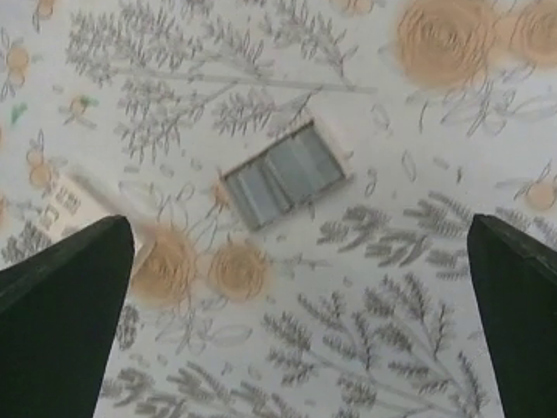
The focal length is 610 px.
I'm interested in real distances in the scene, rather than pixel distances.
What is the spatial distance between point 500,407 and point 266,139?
0.155 metres

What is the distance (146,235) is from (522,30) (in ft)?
0.642

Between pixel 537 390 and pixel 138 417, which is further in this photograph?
pixel 138 417

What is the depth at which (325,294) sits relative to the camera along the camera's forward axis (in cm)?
28.1

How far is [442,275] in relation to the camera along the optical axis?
0.265 meters

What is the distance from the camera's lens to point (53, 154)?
1.023ft

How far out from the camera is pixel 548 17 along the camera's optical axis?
0.780 feet

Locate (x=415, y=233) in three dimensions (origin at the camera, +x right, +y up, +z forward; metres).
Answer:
(0.060, -0.010, 0.266)

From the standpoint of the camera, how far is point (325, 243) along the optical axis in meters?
0.278

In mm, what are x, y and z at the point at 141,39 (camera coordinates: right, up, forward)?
(-66, 82, 290)

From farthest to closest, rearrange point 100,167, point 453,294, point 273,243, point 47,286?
1. point 100,167
2. point 273,243
3. point 453,294
4. point 47,286

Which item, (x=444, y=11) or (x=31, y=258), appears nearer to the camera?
(x=31, y=258)

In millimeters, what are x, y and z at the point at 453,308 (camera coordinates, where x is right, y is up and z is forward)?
(76, -43, 265)

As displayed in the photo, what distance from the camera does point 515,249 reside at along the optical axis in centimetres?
11.8

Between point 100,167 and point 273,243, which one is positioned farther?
point 100,167

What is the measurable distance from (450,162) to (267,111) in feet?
0.278

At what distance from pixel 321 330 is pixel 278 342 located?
2.2 centimetres

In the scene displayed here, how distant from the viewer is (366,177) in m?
0.268

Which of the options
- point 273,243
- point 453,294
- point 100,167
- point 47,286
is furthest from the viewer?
point 100,167

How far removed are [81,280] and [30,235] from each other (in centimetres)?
22.1

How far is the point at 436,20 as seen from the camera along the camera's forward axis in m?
0.250

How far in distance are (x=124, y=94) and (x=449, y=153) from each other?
15.6cm

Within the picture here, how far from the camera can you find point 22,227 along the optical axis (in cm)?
32.3
